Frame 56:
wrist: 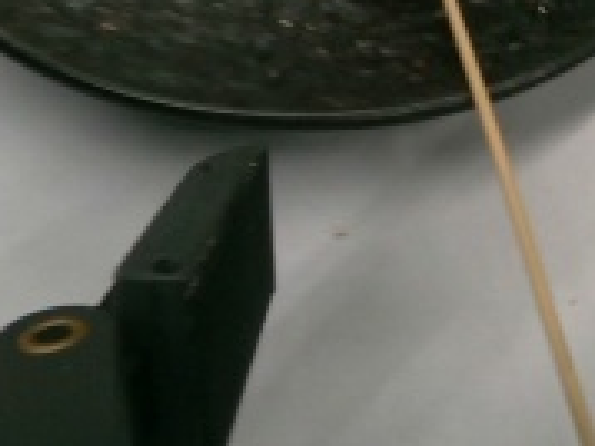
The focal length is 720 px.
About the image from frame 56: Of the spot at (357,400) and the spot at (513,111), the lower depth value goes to the spot at (357,400).
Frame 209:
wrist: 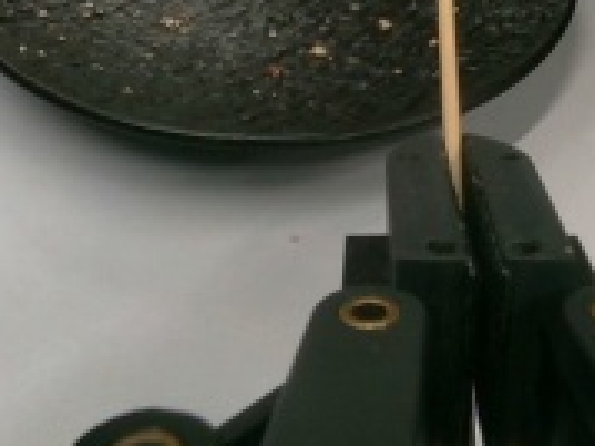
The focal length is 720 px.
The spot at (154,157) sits 21.1 centimetres from the camera.
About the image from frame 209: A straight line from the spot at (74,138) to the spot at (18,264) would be 4.4 centimetres long.
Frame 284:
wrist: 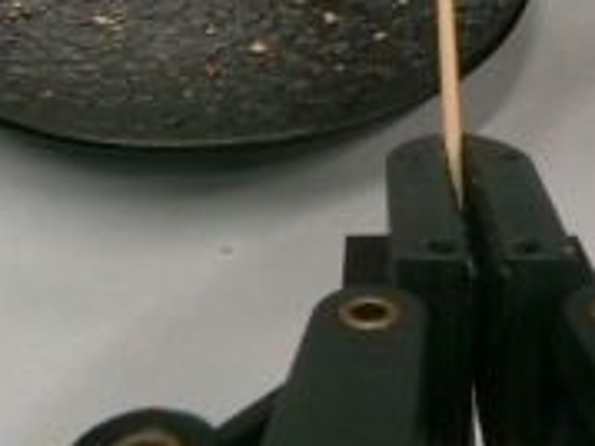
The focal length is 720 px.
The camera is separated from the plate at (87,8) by 22.6 centimetres.
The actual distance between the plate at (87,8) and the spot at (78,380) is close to 11.9 centimetres.
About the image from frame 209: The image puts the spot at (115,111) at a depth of 18.9 centimetres.
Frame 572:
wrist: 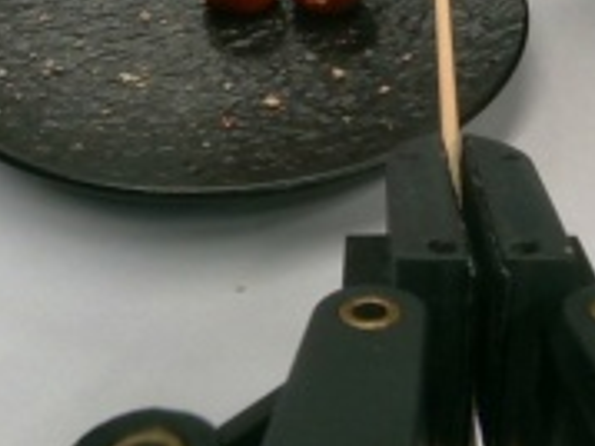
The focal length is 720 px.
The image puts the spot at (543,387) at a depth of 7.7 centimetres.
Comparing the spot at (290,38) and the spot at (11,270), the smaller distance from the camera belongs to the spot at (11,270).
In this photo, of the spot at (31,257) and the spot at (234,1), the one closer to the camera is the spot at (31,257).
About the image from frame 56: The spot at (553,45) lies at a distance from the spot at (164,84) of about 7.6 centimetres.
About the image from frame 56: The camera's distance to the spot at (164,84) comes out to 13.5 centimetres.
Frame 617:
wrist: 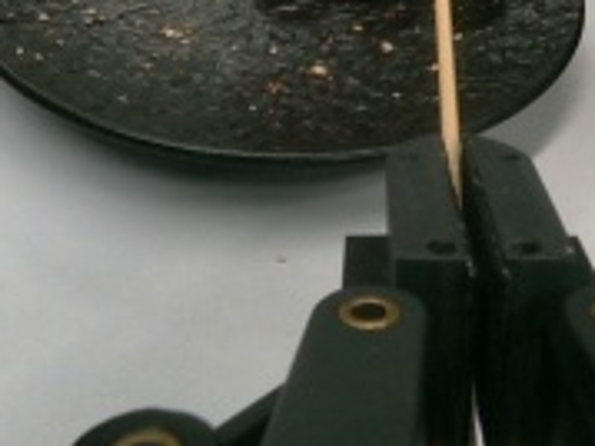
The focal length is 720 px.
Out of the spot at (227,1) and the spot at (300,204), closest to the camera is the spot at (300,204).
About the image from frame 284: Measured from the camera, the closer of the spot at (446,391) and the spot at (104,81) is the spot at (446,391).
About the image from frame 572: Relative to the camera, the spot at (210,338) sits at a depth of 18.7 centimetres.
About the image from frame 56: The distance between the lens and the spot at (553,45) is 13.8 centimetres.
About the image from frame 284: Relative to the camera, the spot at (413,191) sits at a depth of 9.2 centimetres.
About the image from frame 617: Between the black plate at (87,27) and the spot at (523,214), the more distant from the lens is the black plate at (87,27).
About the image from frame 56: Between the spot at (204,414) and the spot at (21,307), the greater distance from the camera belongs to the spot at (21,307).
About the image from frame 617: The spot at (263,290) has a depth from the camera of 18.4 centimetres.
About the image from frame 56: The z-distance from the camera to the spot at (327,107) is 13.2 centimetres.
